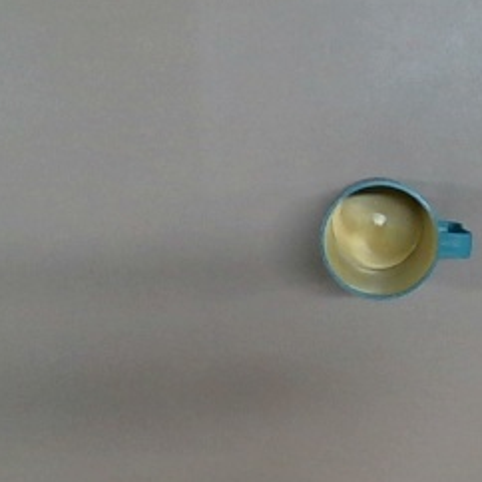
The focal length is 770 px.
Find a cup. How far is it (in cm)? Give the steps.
Pixel: (385, 240)
Edge pixels: (331, 204), (429, 275)
Apparent size = √((429 - 331)² + (275 - 204)²) = 121 px
Physical size ≈ 9.5 cm
Distance from the camera = focal length · physical size / apparent size = 770 · 9.5 / 121 = 60.5 cm
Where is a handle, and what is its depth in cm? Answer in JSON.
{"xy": [455, 238], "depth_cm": 58.6}
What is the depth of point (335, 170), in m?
0.61
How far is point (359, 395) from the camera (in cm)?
65.8
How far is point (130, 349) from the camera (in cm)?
65.7
